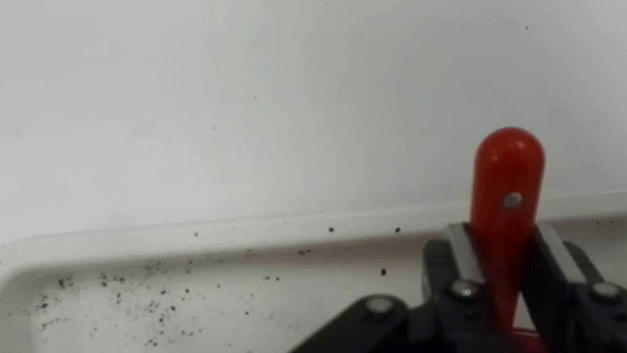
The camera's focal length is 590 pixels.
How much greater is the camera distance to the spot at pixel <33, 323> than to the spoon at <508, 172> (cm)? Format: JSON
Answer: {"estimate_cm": 10.8}
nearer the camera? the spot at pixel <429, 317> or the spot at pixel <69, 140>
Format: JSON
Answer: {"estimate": "spot at pixel <429, 317>"}
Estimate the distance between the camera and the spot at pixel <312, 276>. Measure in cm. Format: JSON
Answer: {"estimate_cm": 24.6}
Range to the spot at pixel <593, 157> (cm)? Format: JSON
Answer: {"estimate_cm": 23.7}
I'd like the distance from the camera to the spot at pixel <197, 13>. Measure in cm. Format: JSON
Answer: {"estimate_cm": 26.7}
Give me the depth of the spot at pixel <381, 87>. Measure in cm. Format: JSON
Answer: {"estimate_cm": 25.2}
